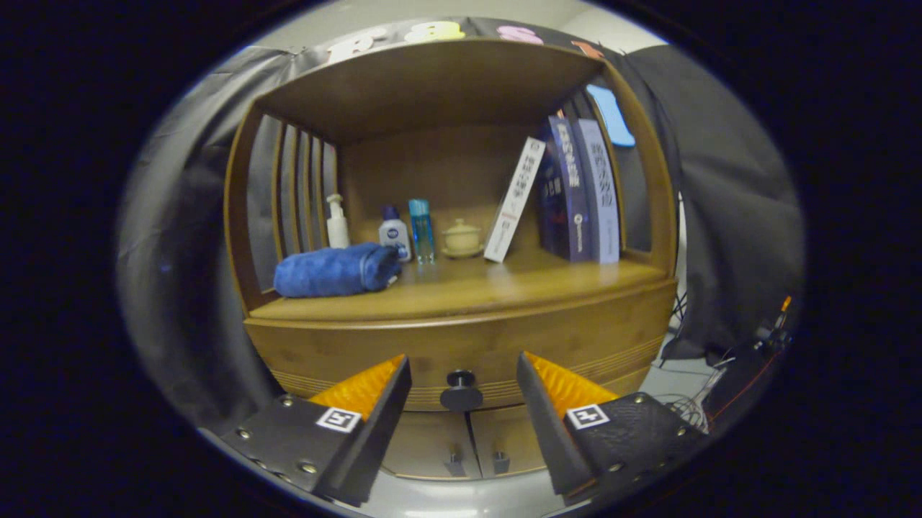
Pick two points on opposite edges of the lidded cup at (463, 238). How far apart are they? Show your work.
Physical size ≈ 6.8 cm
Edge pixels: (444, 238), (480, 238)
Apparent size = 480 − 444 = 36 px
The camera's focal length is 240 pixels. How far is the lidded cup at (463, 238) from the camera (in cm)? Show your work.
Distance from the camera = focal length × physical size ÷ apparent size = 240 × 6.8 ÷ 36 = 45.3 cm
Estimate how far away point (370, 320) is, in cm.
20.5
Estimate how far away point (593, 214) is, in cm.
29.7
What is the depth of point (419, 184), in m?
0.512
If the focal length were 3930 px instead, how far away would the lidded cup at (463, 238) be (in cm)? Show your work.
Distance from the camera = focal length × physical size ÷ apparent size = 3930 × 6.8 ÷ 36 = 742.3 cm
